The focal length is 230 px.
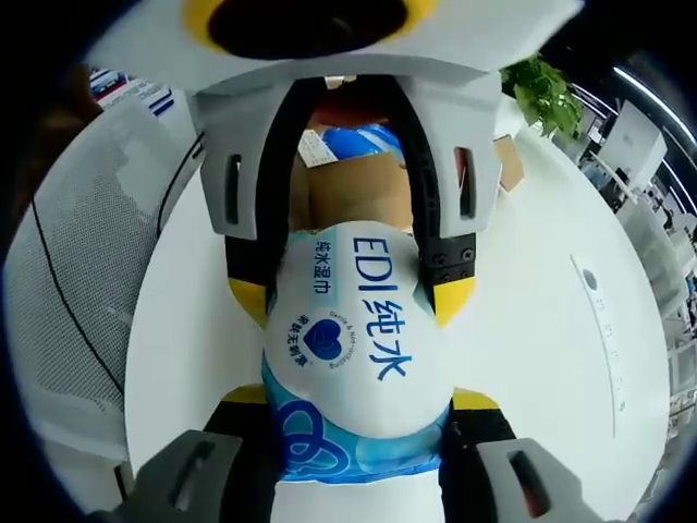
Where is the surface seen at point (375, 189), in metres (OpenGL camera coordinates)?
(0.011, 0.068, -0.159)

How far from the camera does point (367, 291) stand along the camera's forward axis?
0.317 ft

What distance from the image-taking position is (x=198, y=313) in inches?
6.36

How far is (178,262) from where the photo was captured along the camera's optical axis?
0.605ft

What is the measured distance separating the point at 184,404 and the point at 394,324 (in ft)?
0.575

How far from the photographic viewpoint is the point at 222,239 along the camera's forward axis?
20.2 cm

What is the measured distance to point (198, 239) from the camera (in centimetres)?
20.0

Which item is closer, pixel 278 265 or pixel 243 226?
pixel 243 226

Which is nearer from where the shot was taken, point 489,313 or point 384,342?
point 384,342

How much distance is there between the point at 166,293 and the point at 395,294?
21.7 cm

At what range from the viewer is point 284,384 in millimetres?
75

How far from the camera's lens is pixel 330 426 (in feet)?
0.219

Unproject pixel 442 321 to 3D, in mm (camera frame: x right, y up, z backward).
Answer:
(42, -21, -111)

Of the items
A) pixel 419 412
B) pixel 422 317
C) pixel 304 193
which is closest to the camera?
pixel 419 412

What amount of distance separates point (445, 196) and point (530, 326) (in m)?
0.191

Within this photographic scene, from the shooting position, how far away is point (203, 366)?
140 mm

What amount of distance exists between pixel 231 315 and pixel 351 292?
0.124 meters
